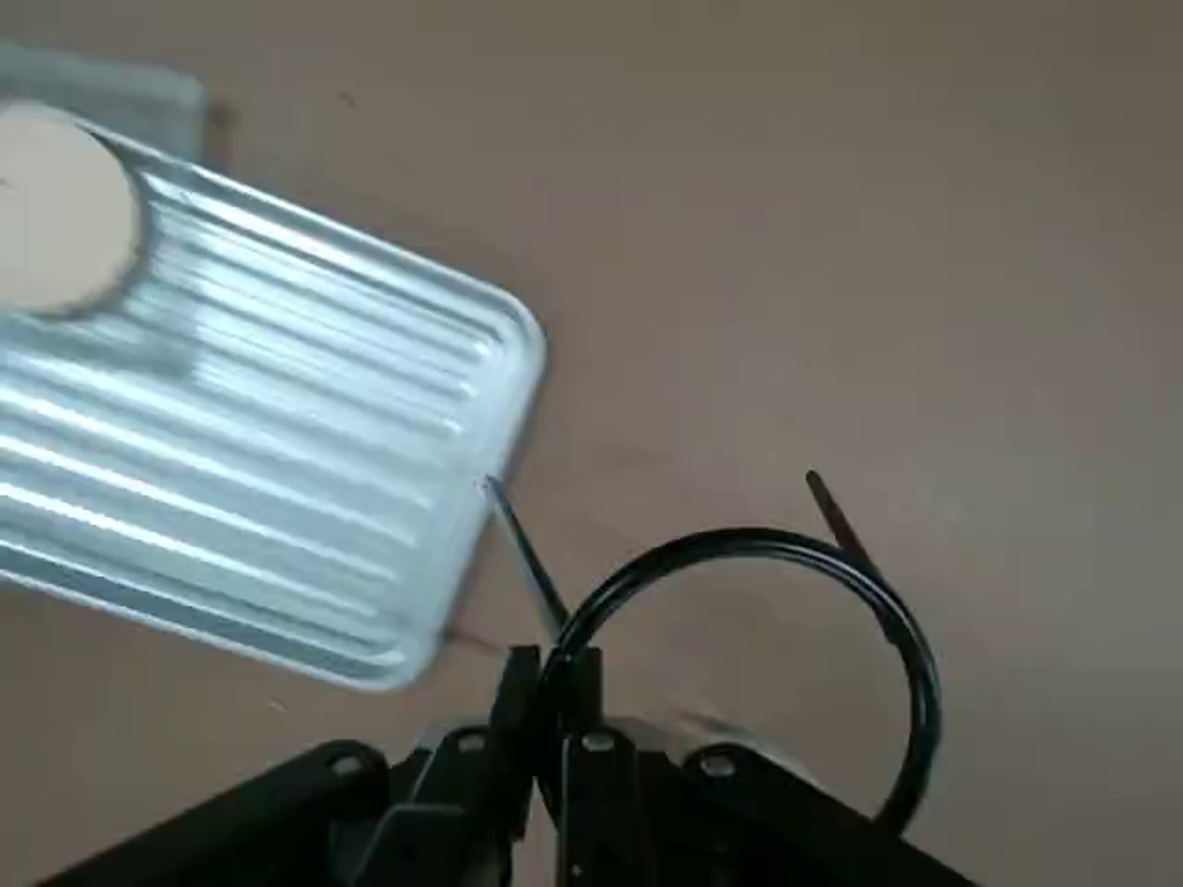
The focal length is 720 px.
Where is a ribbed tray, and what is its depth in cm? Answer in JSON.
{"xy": [248, 451], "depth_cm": 33.0}
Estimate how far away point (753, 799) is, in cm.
9.5
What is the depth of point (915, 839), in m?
0.391
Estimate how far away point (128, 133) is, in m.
0.316
